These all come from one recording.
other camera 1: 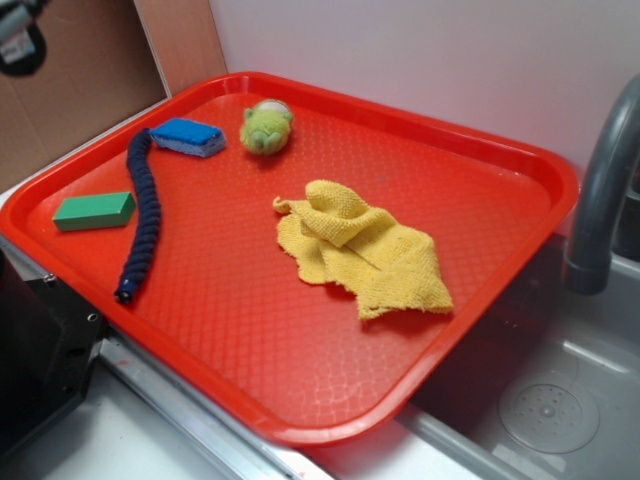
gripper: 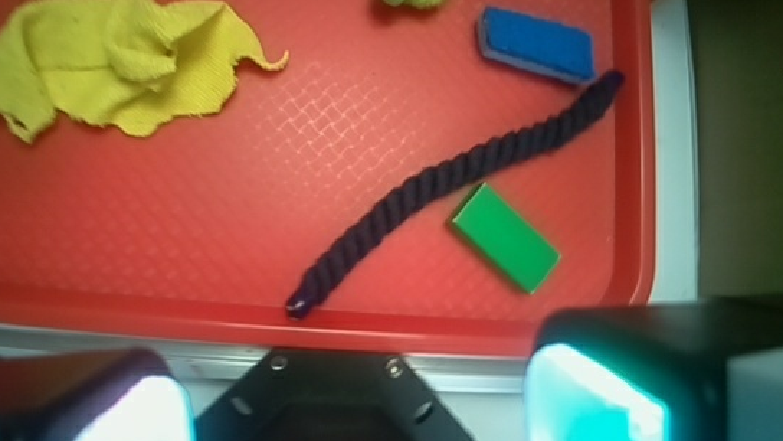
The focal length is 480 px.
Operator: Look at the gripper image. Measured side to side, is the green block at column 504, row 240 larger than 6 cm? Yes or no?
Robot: no
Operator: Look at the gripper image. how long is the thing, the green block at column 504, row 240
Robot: approx. 6.3 cm
